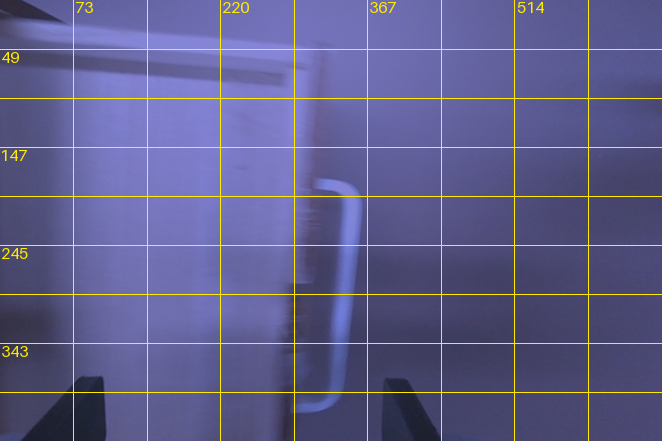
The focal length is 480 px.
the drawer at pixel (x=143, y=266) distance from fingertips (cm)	21
